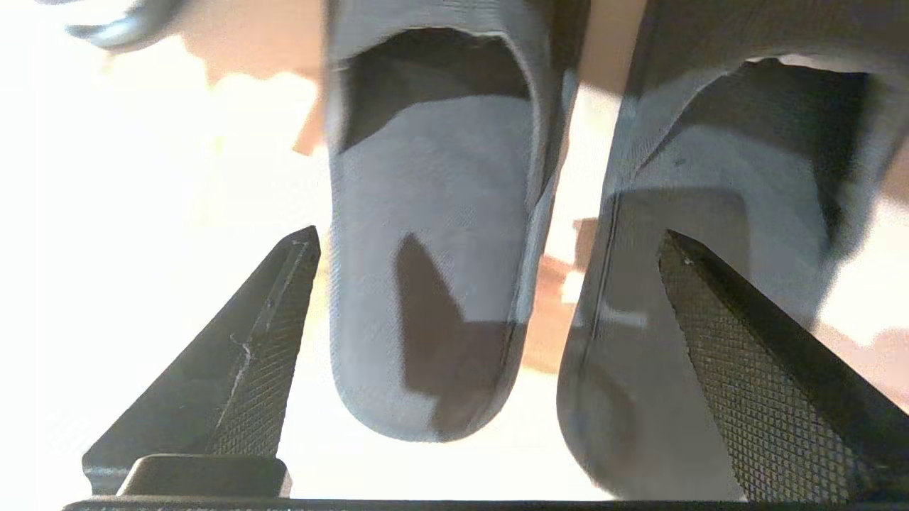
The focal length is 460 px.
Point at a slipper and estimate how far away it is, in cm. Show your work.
Location: (758, 139)
Opposite edges: (600, 213), (835, 266)
Apparent size = sqrt((835 - 600)**2 + (266 - 213)**2) = 241 px
Real size ~ 9.4 cm
Distance = focal length * real size / apparent size = 460 * 9.4 / 241 = 17.9 cm
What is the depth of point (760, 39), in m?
0.172
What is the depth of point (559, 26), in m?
0.184
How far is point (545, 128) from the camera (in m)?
0.184
